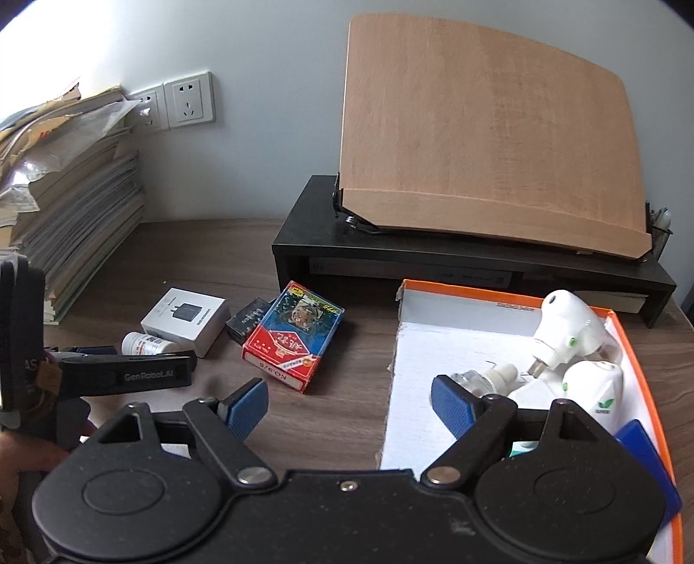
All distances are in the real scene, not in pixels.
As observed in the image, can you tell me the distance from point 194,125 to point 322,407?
45.2 centimetres

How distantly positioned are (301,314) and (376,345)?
0.240ft

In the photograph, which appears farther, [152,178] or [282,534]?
[152,178]

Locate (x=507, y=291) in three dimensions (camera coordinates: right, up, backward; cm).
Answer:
(19.0, 1.4, -35.4)

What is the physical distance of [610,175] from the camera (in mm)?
269

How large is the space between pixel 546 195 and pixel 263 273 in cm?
33.6

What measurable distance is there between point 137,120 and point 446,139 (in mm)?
488

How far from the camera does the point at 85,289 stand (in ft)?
1.178

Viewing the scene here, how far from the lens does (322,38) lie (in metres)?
0.322

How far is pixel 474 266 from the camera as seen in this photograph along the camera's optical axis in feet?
0.898

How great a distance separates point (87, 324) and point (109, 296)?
0.055 m

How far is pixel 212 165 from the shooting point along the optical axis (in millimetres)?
452

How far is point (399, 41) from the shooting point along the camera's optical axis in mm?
272

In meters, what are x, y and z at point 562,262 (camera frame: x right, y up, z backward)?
(0.212, 0.040, -0.268)

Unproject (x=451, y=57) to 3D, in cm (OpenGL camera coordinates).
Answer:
(11.5, 27.4, -27.0)

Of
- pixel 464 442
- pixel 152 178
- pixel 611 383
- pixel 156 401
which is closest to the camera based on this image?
pixel 464 442

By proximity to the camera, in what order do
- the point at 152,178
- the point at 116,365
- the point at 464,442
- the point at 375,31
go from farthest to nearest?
the point at 152,178
the point at 375,31
the point at 116,365
the point at 464,442

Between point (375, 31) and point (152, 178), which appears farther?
point (152, 178)

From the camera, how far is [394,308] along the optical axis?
1.087 ft

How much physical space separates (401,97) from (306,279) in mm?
225

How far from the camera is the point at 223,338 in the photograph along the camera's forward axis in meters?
0.299

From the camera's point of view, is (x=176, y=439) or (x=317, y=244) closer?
(x=176, y=439)

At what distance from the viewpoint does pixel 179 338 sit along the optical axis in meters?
0.269
